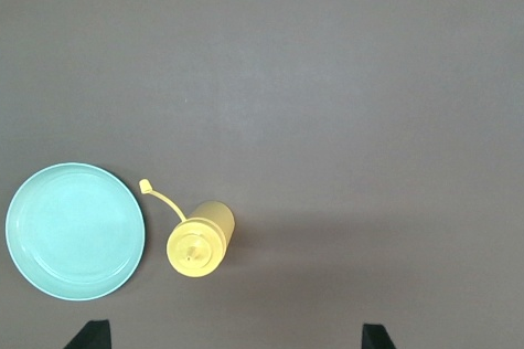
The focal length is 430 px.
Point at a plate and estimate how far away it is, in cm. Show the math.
Pixel: (75, 229)
Endpoints: (6, 231), (145, 231)
Size in the image = 145 − 6 = 139 px
Actual size ≈ 19.8 cm
Distance = focal length × actual size / size in the image = 430 × 19.8 / 139 = 61.3 cm
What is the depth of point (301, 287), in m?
0.63
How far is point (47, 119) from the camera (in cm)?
61.4
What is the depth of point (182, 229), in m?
0.46
